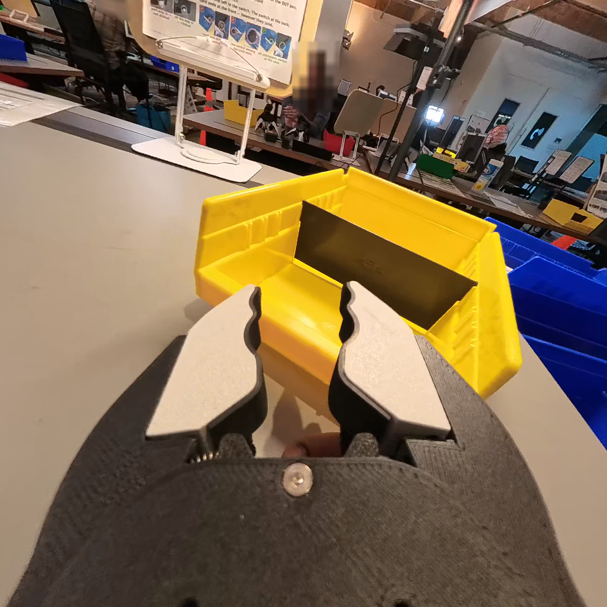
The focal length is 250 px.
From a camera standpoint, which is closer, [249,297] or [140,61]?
[249,297]

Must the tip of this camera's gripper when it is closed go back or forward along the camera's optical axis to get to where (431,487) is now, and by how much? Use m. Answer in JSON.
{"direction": "back", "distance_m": 0.096}

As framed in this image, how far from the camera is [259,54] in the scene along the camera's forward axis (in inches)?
18.33

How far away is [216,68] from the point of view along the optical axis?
0.478 metres

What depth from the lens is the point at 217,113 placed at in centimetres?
182.7

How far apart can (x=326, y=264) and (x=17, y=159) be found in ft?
1.490

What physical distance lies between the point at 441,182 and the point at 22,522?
87.33 inches

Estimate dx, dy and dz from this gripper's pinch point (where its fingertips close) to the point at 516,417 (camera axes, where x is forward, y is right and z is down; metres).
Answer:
(0.093, 0.200, 0.115)

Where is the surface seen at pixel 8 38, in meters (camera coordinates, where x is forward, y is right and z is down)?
(1.656, -1.921, -1.722)

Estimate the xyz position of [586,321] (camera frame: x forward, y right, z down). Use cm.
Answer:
(41.2, 45.8, 3.0)

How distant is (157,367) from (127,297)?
0.187 meters

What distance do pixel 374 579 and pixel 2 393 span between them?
222mm

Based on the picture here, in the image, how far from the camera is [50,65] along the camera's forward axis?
184.7cm

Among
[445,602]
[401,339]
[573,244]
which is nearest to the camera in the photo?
[445,602]

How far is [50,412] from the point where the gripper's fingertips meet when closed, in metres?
0.167

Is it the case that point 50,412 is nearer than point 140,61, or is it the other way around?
point 50,412

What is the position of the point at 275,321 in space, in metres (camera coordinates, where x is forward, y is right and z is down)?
(0.172, -0.019, 0.012)

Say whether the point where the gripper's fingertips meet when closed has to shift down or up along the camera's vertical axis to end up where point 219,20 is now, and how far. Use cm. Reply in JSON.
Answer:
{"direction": "up", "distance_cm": 49.3}

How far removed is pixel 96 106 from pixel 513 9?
283.29 inches

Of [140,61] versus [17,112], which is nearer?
[17,112]

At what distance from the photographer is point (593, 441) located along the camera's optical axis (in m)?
0.239

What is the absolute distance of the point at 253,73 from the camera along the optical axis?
1.525 ft

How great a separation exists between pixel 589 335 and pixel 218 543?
0.620 meters

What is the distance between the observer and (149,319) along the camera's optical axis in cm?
21.7

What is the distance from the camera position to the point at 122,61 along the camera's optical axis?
2.949 m

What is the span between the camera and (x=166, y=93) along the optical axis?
472.8cm

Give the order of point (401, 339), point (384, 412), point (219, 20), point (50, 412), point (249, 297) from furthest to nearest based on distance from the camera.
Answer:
point (219, 20) > point (50, 412) > point (249, 297) > point (401, 339) > point (384, 412)
